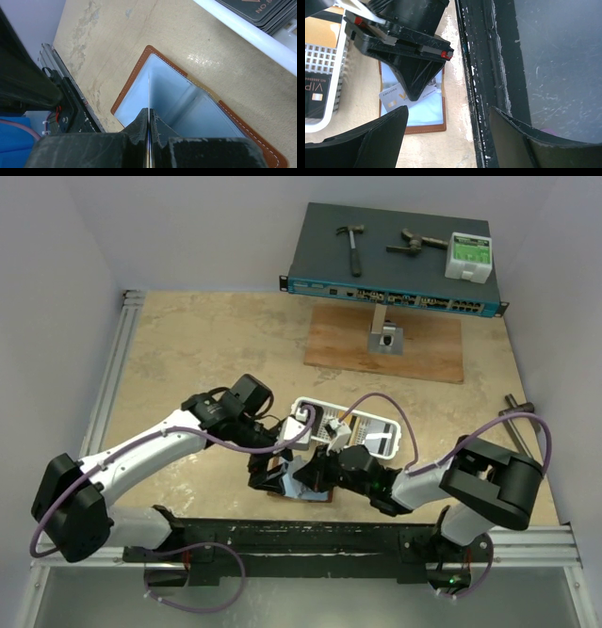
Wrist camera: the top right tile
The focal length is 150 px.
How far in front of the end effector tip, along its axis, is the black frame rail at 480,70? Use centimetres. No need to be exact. I'd say 13 centimetres.
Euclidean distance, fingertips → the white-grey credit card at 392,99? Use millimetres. 107 millimetres from the fingertips.
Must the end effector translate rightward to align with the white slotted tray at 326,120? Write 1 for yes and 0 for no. 0
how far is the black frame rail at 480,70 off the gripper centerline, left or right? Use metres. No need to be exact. My estimate is 0.05 metres right.
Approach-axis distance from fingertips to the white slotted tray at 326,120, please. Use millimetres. The white slotted tray at 326,120: 13 millimetres.
